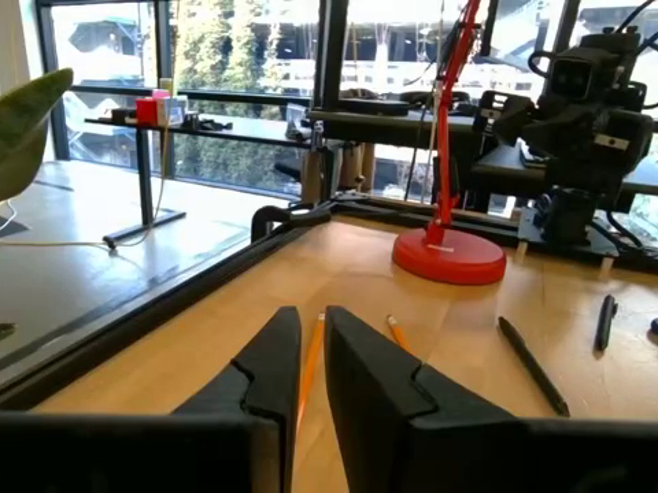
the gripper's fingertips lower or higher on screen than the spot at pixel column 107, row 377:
Higher.
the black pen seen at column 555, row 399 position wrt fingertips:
Right 227 millimeters; down 182 millimeters; forward 202 millimeters.
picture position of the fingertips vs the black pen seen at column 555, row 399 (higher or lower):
Higher.
